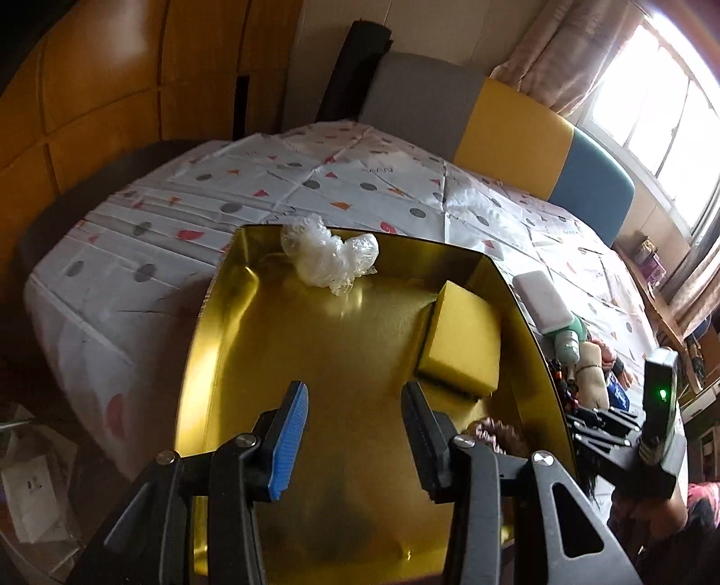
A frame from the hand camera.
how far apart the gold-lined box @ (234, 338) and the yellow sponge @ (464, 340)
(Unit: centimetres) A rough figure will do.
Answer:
Estimated: 19 cm.
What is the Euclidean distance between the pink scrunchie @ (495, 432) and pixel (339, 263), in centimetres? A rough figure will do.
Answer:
Estimated: 20 cm.
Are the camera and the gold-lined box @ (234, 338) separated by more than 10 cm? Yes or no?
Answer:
Yes
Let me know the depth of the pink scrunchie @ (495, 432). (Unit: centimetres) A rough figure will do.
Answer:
The depth is 19 cm.
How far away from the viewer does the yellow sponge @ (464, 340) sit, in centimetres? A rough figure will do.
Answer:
Maybe 22 cm.
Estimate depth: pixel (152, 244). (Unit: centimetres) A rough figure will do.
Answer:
27 cm.
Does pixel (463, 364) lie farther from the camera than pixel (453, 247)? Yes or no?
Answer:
No
